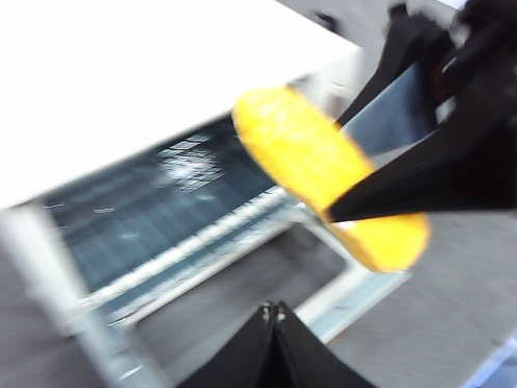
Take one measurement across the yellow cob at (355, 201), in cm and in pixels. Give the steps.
Real size ≈ 10.6 cm
Edges: (244, 93), (416, 260)
Apparent size = √((416 − 244)² + (260 − 93)²) = 240 px
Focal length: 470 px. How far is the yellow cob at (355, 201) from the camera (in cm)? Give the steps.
Depth = focal length × real size ÷ apparent size = 470 × 10.6 ÷ 240 = 20.8 cm
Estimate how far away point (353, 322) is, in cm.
49.1
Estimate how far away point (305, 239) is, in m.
0.562
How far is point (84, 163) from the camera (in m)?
0.340
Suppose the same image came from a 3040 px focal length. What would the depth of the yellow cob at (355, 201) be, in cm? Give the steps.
Depth = focal length × real size ÷ apparent size = 3040 × 10.6 ÷ 240 = 134.3 cm
